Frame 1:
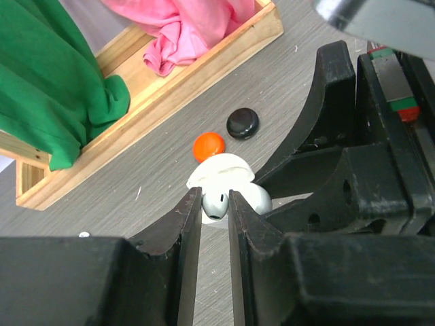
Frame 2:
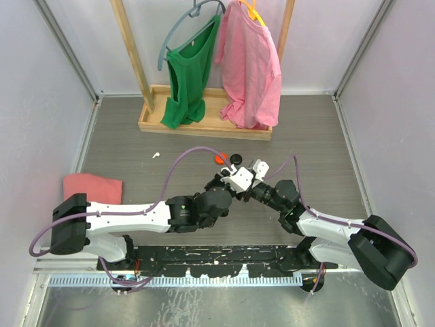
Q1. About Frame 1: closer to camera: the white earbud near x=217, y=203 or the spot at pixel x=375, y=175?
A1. the spot at pixel x=375, y=175

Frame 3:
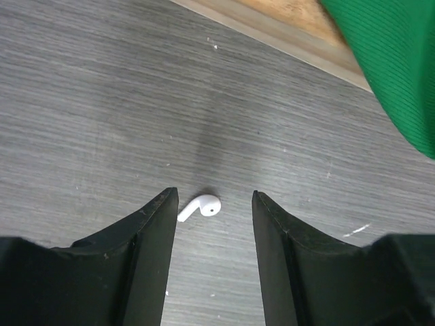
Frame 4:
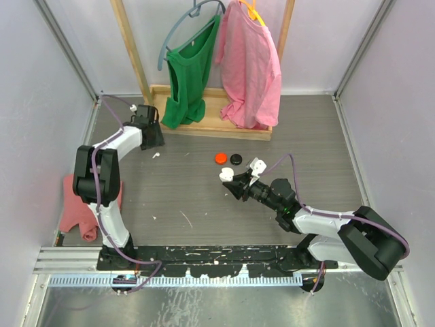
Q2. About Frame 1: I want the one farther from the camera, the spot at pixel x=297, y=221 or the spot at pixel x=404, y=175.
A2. the spot at pixel x=297, y=221

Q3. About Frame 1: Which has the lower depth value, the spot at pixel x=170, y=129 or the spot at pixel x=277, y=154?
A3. the spot at pixel x=277, y=154

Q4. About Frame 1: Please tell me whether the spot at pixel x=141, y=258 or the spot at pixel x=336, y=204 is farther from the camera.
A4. the spot at pixel x=336, y=204

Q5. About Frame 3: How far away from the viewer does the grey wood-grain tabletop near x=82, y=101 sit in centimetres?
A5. approximately 16.9 cm

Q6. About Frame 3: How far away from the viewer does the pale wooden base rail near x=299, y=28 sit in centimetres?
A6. approximately 12.1 cm

